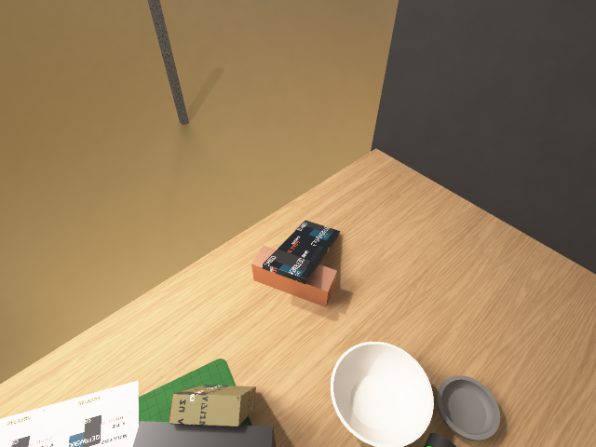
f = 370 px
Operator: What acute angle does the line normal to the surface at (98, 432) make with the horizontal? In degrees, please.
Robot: About 90°.
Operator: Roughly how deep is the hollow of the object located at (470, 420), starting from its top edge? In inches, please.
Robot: About 0.5 inches.
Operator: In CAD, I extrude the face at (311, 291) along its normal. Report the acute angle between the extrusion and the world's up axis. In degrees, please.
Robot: About 90°.
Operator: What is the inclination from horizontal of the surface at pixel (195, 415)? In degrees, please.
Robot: About 22°.
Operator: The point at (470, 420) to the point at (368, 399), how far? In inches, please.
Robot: About 4.5 inches.
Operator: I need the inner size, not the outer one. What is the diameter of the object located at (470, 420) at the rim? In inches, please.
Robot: About 2.2 inches.
